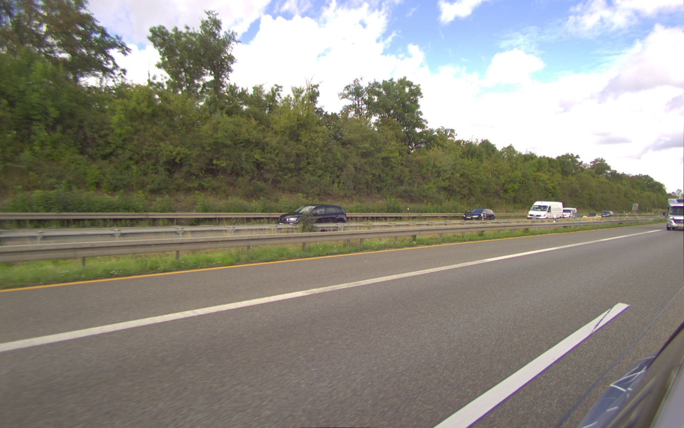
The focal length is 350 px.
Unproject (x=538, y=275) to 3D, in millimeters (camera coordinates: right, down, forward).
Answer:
(4595, 1445, 8073)

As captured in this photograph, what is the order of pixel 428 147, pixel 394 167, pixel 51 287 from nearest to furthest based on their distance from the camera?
pixel 51 287 < pixel 394 167 < pixel 428 147

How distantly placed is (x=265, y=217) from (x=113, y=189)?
31.3 ft

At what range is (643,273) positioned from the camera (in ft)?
27.8

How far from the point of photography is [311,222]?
55.1ft

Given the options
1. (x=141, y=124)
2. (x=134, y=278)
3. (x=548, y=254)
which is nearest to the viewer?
(x=134, y=278)

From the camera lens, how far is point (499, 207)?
5456 cm

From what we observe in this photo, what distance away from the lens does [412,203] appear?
40.0m

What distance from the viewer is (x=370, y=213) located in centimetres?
3239

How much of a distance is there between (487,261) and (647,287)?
12.2 ft

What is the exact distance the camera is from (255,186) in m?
27.3

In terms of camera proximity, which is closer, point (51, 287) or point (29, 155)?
point (51, 287)

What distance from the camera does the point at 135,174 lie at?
2290 centimetres

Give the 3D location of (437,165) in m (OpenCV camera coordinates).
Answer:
(13.60, -5.80, 47.96)

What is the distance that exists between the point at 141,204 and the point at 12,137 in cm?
795

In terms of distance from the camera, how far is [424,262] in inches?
392

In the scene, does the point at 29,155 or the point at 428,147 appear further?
the point at 428,147

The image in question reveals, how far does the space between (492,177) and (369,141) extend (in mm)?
27965

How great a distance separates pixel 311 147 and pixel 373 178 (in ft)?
25.5

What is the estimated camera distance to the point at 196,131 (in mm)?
27823

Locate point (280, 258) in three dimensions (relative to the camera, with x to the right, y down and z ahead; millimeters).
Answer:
(-1739, 1402, 10710)

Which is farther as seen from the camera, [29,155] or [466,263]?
[29,155]

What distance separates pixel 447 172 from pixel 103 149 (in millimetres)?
37605
